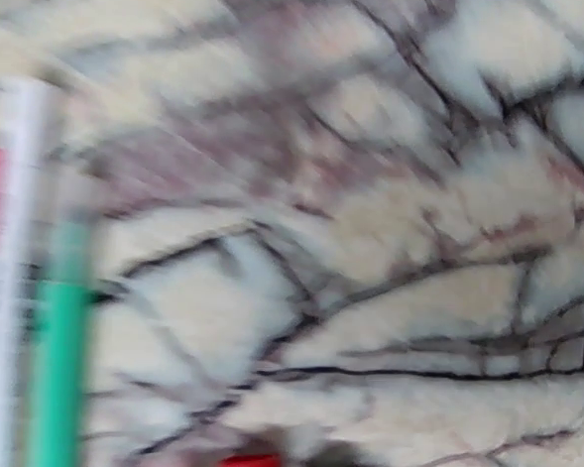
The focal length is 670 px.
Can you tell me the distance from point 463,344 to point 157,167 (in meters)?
0.110

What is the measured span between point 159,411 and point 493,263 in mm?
107

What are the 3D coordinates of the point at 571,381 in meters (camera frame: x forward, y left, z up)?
(0.166, -0.077, -0.040)

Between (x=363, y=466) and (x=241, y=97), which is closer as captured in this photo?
(x=363, y=466)

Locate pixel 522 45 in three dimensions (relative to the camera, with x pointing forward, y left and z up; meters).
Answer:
(0.185, -0.070, 0.054)

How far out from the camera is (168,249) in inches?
8.08

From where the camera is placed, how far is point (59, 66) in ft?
0.754

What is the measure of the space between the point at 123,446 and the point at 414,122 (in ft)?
0.433

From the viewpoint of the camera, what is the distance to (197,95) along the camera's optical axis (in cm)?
21.2

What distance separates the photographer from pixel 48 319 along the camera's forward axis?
198 millimetres

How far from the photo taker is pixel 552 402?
0.167m

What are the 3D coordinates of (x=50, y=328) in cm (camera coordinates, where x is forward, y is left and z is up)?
(19.7, 7.4, -3.0)

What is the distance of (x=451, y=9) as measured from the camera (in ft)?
0.631

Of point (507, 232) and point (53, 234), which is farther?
point (53, 234)

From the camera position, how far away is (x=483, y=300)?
0.177m

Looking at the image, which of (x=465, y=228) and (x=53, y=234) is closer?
(x=465, y=228)

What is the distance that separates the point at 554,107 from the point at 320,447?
0.116 metres

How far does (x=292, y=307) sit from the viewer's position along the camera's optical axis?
7.53 inches

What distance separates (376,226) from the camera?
18.8cm

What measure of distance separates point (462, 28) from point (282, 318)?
4.00 inches

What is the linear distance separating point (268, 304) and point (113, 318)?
0.051m
